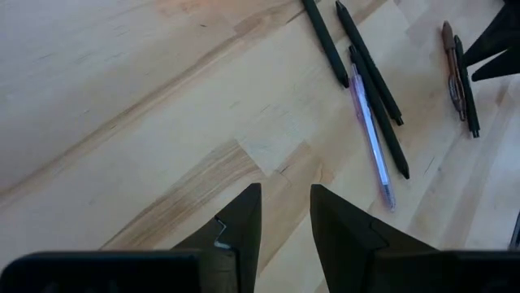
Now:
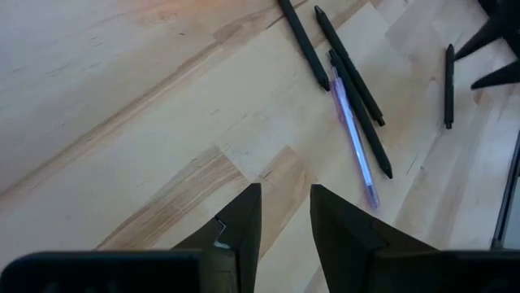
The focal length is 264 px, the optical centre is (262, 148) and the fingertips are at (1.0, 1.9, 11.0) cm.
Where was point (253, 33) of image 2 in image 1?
[274, 27]
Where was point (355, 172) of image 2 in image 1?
[372, 170]
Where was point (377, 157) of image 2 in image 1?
[394, 156]
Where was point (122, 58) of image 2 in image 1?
[143, 48]
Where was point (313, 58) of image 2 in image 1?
[333, 54]
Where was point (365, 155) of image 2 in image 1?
[382, 154]
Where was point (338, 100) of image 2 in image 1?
[357, 97]
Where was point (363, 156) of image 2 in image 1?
[380, 155]
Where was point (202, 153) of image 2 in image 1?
[221, 145]
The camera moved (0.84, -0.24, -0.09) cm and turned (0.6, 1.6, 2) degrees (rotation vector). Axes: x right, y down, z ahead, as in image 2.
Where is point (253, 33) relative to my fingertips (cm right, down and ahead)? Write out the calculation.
Match in image 1: (274, 27)
Lens distortion: small
With the camera's turn undone = (274, 27) rotated by (-0.6, -1.6, -2) degrees = (262, 30)
Disparity in x = 262 - 253 = 9 px, too small to triangulate
Estimated depth ≈ 25.7 cm
Right of the camera = (x - centre x) × depth / focal length = (253 - 262) × 25.7 / 264 = -0.9 cm
Down from the camera = (y - centre y) × depth / focal length = (33 - 148) × 25.7 / 264 = -11.2 cm
From the fingertips = (right, down, depth) - fingertips = (-0.9, -11.2, 25.7) - (1.0, 1.9, 11.0) = (-1.9, -13.1, 14.7) cm
Between the fingers? no
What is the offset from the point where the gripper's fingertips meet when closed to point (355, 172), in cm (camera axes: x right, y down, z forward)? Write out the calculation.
Match in image 1: (372, 170)
Lens distortion: small
With the camera's turn undone = (372, 170) rotated by (-0.6, -1.6, -2) degrees = (364, 169)
Disparity in x = 364 - 355 = 9 px, too small to triangulate
Estimated depth ≈ 25.8 cm
Right of the camera = (x - centre x) × depth / focal length = (355 - 262) × 25.8 / 264 = 9.1 cm
Down from the camera = (y - centre y) × depth / focal length = (172 - 148) × 25.8 / 264 = 2.3 cm
From the fingertips = (right, down, depth) - fingertips = (9.1, 2.3, 25.8) - (1.0, 1.9, 11.0) = (8.1, 0.4, 14.8) cm
Between the fingers? no
